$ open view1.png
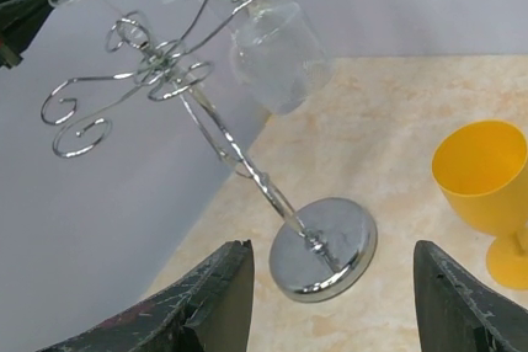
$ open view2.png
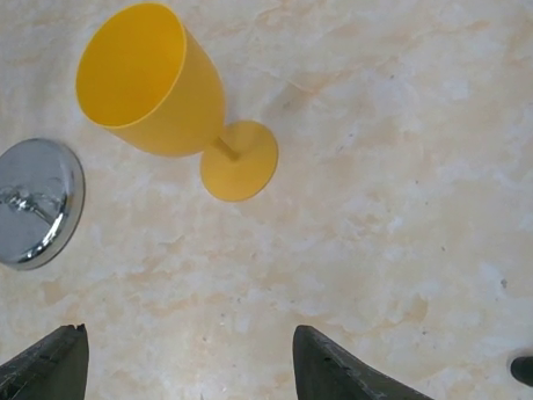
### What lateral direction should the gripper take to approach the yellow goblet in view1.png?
right

